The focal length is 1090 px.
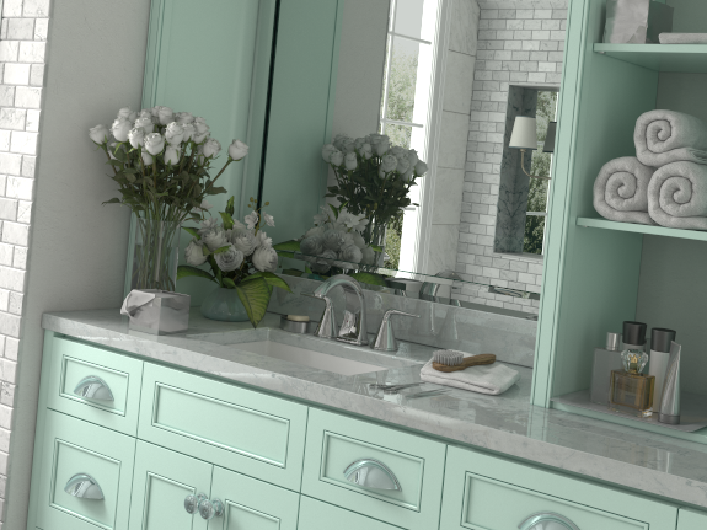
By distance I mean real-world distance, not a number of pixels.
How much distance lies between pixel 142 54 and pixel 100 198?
1.55ft

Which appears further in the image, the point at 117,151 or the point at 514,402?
the point at 117,151

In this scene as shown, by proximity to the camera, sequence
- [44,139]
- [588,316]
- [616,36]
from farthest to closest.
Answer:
[44,139] → [588,316] → [616,36]

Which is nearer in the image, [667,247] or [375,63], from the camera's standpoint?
[667,247]

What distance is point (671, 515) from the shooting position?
6.85 feet

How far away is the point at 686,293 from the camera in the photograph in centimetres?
280

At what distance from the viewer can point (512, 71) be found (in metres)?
3.11

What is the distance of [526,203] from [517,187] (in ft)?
0.19

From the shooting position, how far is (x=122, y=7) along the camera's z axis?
3368 millimetres

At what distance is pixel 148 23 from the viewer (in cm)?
345

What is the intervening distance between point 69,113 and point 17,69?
20cm

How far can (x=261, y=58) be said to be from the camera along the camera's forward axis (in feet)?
12.2

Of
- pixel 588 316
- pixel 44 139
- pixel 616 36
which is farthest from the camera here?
pixel 44 139

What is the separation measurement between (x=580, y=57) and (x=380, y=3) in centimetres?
108

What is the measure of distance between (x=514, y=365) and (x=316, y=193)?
3.02 feet

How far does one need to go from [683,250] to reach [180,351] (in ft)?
4.42

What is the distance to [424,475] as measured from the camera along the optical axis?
2452mm

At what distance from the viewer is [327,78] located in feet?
11.7

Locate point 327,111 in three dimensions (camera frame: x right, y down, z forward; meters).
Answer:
(-0.08, -0.50, 3.56)

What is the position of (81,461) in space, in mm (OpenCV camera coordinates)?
(-769, 554, 3218)

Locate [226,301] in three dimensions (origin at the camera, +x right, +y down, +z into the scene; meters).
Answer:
(-0.39, 0.11, 3.44)

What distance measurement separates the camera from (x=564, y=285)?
2553mm
